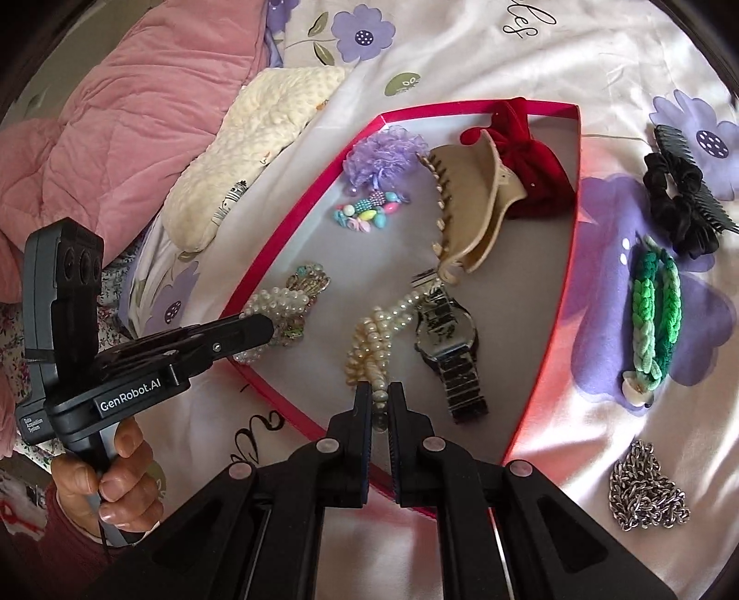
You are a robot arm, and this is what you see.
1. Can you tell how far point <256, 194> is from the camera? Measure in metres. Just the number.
0.355
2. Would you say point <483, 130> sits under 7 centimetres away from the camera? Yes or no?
no
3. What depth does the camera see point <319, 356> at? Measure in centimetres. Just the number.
16.6
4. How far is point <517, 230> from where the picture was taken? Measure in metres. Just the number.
0.146
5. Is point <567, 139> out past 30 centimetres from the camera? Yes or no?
no
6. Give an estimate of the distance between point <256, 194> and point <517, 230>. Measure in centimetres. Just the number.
35.2
